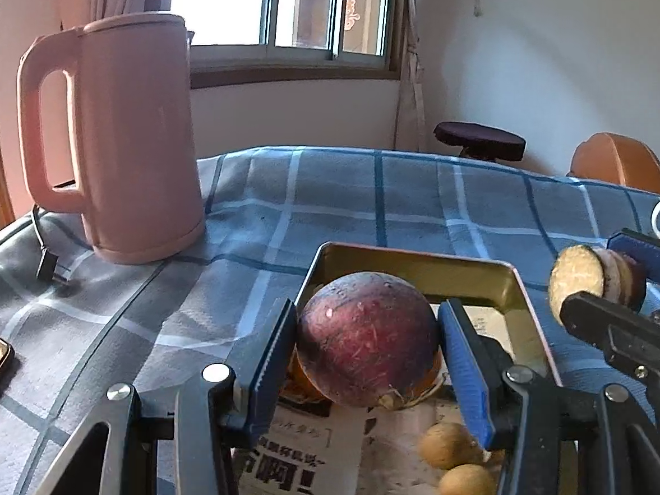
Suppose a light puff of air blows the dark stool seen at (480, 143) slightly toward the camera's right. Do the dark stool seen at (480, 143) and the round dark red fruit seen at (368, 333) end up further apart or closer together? further apart
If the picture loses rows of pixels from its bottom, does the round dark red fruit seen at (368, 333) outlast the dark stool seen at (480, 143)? no
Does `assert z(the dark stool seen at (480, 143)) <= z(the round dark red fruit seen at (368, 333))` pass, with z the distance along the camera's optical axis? no
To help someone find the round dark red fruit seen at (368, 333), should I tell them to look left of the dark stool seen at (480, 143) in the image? yes
